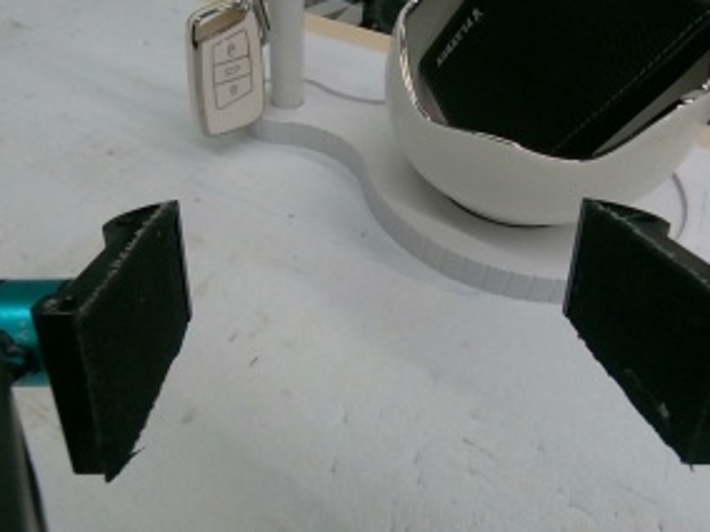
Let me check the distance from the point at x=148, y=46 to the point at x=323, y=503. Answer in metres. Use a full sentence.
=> Going straight from the point at x=148, y=46 to the point at x=323, y=503 covers 0.362 m.
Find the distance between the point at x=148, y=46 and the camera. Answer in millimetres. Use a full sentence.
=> Along the camera's viewing axis, the point at x=148, y=46 is 401 mm out.
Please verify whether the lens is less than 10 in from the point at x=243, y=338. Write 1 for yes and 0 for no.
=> 1
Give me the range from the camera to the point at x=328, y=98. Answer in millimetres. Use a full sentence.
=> From the viewpoint of this photo, the point at x=328, y=98 is 331 mm away.
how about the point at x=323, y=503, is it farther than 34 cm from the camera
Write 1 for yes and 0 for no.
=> 0
